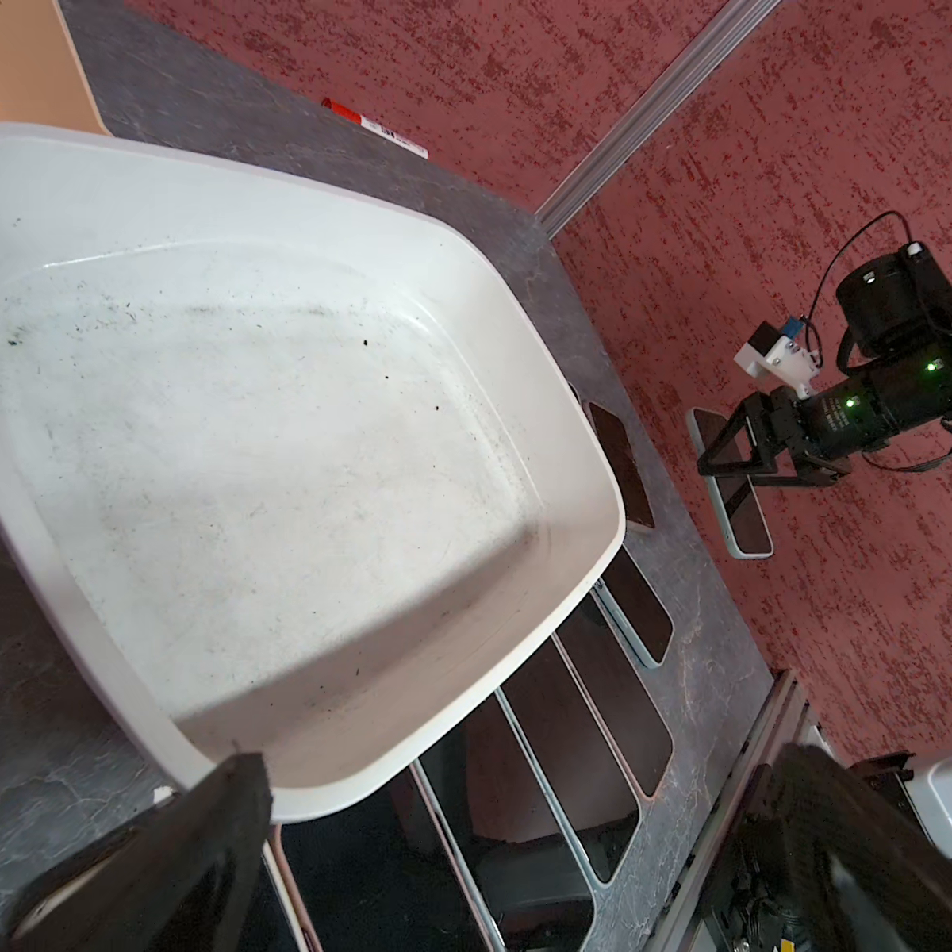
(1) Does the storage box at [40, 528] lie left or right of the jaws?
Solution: Left, I think.
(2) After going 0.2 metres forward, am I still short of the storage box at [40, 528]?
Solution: No
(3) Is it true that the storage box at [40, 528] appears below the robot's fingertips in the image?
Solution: No.
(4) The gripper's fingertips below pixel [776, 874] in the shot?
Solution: No.
